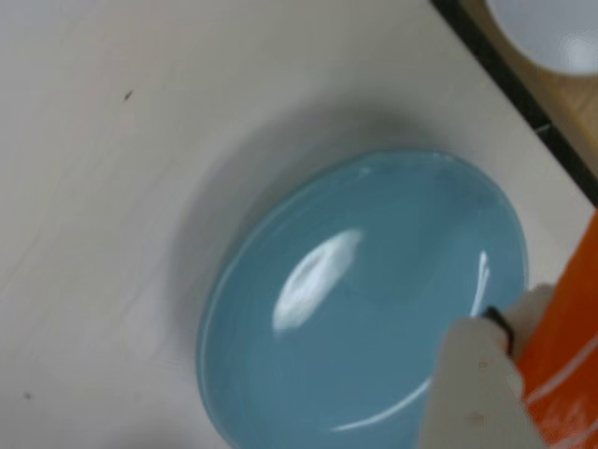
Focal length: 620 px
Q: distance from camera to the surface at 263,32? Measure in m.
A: I'd say 0.212 metres.
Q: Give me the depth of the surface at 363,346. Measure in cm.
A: That's 27.4 centimetres.
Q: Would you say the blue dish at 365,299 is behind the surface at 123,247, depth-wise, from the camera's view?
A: yes
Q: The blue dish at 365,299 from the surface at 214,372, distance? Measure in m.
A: Just about 0.072 metres.
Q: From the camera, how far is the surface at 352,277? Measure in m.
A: 0.259 metres, roughly.
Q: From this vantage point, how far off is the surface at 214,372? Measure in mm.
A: Roughly 240 millimetres.
